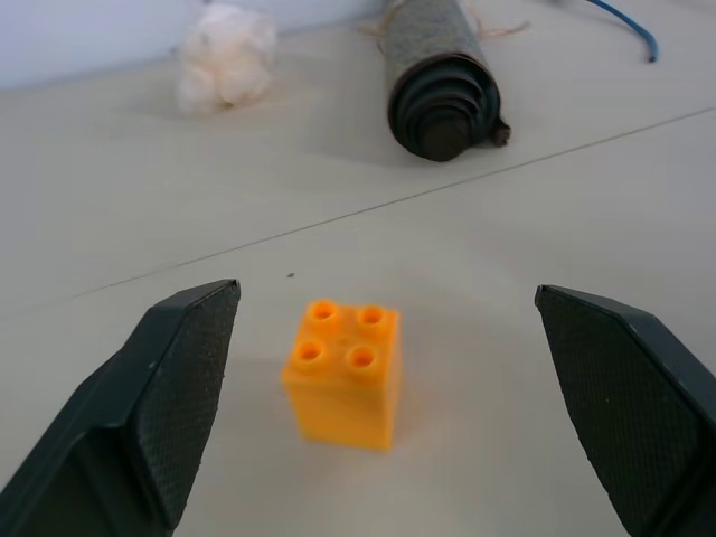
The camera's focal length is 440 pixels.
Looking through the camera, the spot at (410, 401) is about 16.0 cm away.
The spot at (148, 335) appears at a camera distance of 6.8 cm.
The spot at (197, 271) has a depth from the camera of 23.6 cm.
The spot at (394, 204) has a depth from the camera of 25.6 cm.
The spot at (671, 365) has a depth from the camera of 6.4 cm.
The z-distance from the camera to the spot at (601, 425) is 7.5 cm.
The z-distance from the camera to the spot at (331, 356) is 14.3 cm.
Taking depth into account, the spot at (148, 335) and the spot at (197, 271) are 17.6 cm apart.
